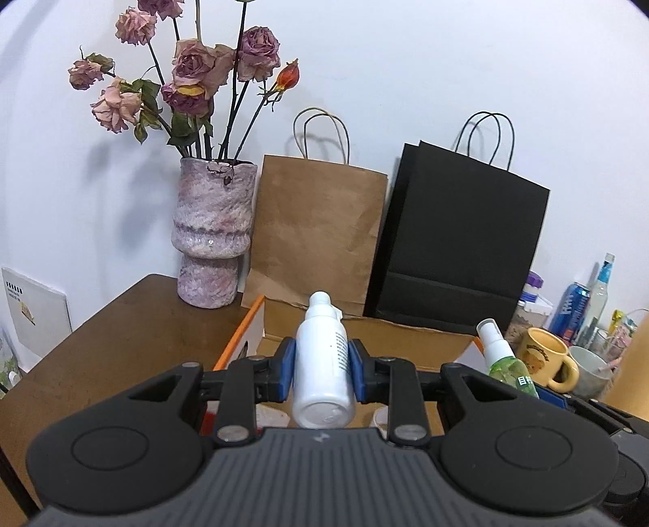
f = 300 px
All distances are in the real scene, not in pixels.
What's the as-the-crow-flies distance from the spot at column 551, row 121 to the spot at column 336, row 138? around 475 millimeters
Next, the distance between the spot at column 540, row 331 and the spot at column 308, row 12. around 754 millimeters
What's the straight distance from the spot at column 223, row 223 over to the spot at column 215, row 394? around 372 millimeters
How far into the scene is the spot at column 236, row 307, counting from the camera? around 511 millimeters
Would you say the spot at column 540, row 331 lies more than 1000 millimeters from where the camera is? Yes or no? no
